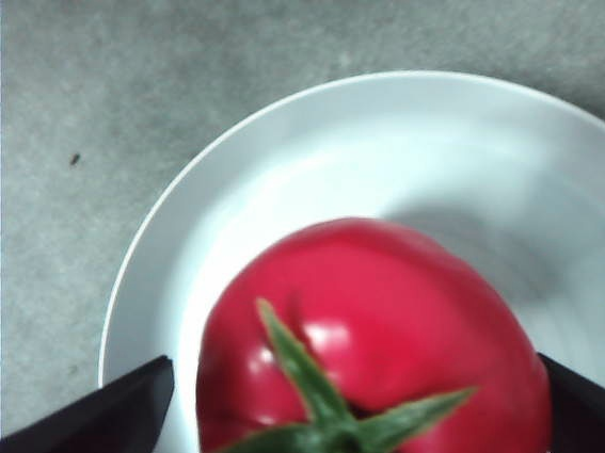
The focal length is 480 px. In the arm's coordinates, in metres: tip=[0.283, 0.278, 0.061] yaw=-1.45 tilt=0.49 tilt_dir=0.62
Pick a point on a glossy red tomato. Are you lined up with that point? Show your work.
Glossy red tomato: pixel (373, 351)
Where the gripper would land: (353, 369)
Gap right in the picture ~ 0.012 m
Gap up in the picture ~ 0.011 m
Picture right, in the arm's axes = (cos(yaw), sin(yaw)) = (cos(-1.45), sin(-1.45)) = (0.121, -0.993)
Picture up, in the arm's axes = (-sin(yaw), cos(yaw)) = (0.993, 0.121)
Move = gap right * picture right + gap up * picture up = 0.012 * (0.121, -0.993) + 0.011 * (0.993, 0.121) = (0.012, -0.011) m
New position = tip + move = (0.283, 0.278) + (0.012, -0.011) = (0.295, 0.267) m
Length of the move = sqrt(0.012**2 + (-0.011)**2) = 0.016 m
Lined up (within 0.02 m)? 0.016 < 0.02, so yes
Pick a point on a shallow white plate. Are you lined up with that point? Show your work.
Shallow white plate: pixel (266, 180)
Where the gripper would land: (353, 369)
Gap right in the picture ~ -0.034 m
Gap up in the picture ~ 0.054 m
Picture right, in the arm's axes = (cos(yaw), sin(yaw)) = (cos(-1.45), sin(-1.45)) = (0.121, -0.993)
Picture up, in the arm's axes = (-sin(yaw), cos(yaw)) = (0.993, 0.121)
Move = gap right * picture right + gap up * picture up = -0.034 * (0.121, -0.993) + 0.054 * (0.993, 0.121) = (0.050, 0.040) m
New position = tip + move = (0.283, 0.278) + (0.050, 0.040) = (0.333, 0.318) m
Length of the move = sqrt(0.050**2 + 0.040**2) = 0.064 m
Lined up (within 0.02 m)? 0.064 >= 0.02, so no
